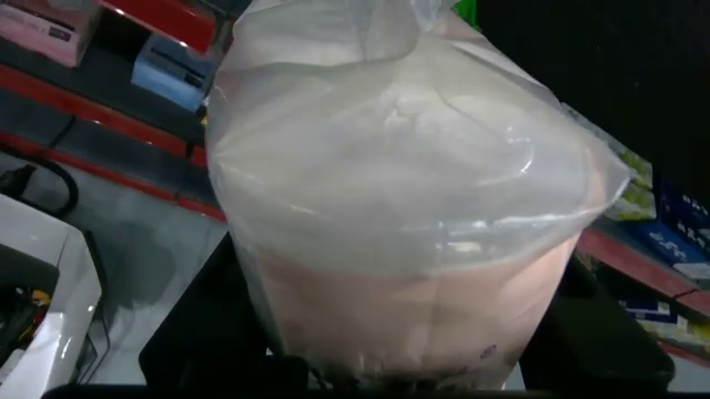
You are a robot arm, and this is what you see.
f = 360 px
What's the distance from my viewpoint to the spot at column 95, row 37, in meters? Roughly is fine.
0.63
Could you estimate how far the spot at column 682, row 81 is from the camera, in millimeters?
614
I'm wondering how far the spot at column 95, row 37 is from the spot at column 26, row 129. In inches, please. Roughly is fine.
18
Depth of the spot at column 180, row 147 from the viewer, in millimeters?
701
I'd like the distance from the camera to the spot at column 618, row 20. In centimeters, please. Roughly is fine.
55
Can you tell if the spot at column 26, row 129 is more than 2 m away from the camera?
Nope
